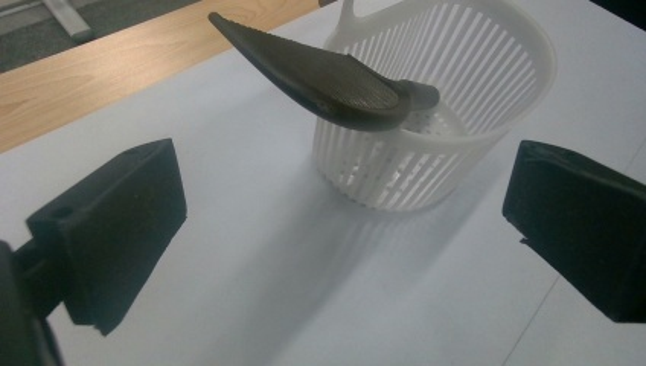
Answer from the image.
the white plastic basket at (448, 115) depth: 265 millimeters.
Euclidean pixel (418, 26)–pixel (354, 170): 107 millimeters.
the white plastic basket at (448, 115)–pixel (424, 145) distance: 137 millimeters.
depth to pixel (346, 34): 173 millimeters.
